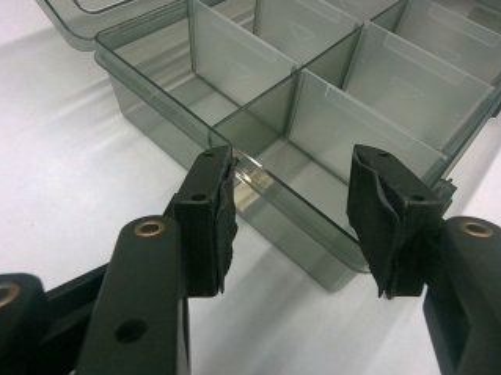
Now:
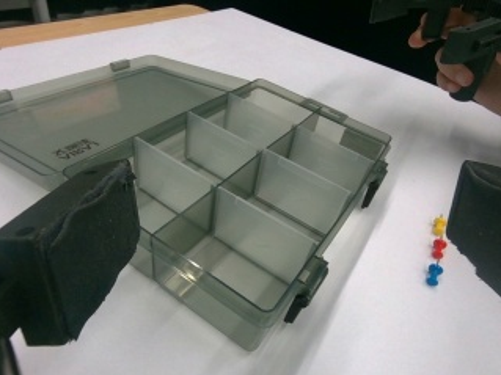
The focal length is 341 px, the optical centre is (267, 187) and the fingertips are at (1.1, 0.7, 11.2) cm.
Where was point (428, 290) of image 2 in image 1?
out of view
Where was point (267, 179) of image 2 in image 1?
[363, 68]
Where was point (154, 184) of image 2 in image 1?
[216, 69]
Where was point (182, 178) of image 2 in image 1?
[254, 57]
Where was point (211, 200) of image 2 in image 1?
[290, 88]
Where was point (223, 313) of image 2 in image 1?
[301, 240]
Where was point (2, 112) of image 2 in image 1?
out of view
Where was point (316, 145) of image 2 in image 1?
[437, 21]
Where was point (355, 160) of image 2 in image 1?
[495, 46]
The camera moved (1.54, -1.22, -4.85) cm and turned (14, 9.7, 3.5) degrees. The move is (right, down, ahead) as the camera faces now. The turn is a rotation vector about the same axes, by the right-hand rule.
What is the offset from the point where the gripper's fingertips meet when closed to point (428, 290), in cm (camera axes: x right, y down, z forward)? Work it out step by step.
In image 1: out of view, so can't triangulate
Depth ≈ 21.4 cm
Right of the camera = (x - centre x) × depth / focal length = (428 - 267) × 21.4 / 341 = 10.1 cm
Down from the camera = (y - centre y) × depth / focal length = (290 - 187) × 21.4 / 341 = 6.5 cm
Offset = (right, down, depth) - fingertips = (10.1, 6.5, 21.4) - (1.1, 0.7, 11.2) = (9.0, 5.8, 10.2) cm
If I closed now, would that point be between the fingertips? no
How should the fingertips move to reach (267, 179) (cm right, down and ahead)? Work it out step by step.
In image 1: (363, 68)
Lens distortion: small
With the camera's turn undone = (363, 68) rotated by (-14, -9.7, -3.5) degrees = (295, 155)
Shift in x = 295 - 267 = 28 px
Pixels from centre = 295 - 267 = 28 px
Depth = (focal length × move right - pixels from centre × move ahead) / shift = (341 × 1.54 - 28 × (-4.85)) / 28 = (525.14 - (-135.8)) / 28 = 660.94 / 28 = 23.6 cm
Right of the camera = (x - centre x) × depth / focal length = (267 - 267) × 23.6 / 341 = 0.0 cm
Down from the camera = (y - centre y) × depth / focal length = (179 - 187) × 23.6 / 341 = -0.6 cm
Offset = (right, down, depth) - fingertips = (0.0, -0.6, 23.6) - (1.1, 0.7, 11.2) = (-1.1, -1.3, 12.4) cm
If I closed now, would that point be between the fingertips? no
